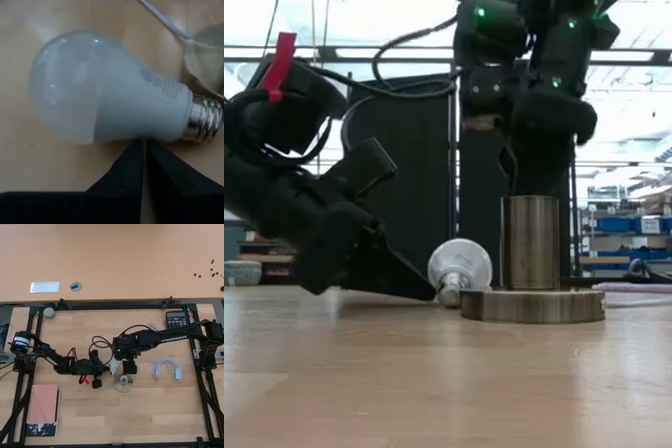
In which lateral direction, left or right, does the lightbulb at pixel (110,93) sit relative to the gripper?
left
